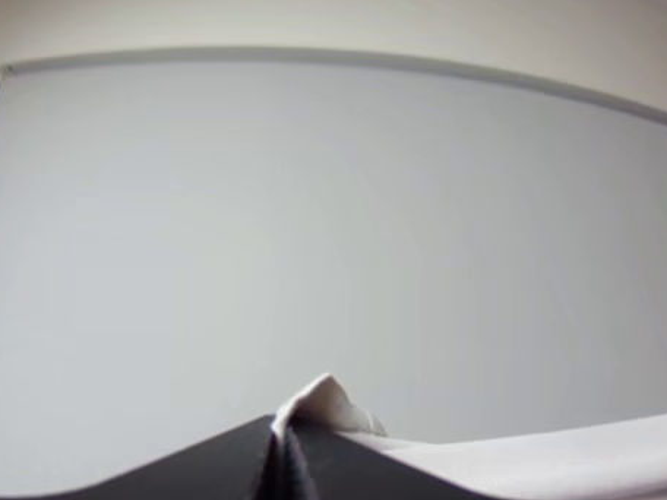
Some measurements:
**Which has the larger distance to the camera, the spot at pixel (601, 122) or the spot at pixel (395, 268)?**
the spot at pixel (601, 122)

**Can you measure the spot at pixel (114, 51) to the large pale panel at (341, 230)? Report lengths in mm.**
about 575mm

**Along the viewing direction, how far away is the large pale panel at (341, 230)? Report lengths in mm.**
about 729mm

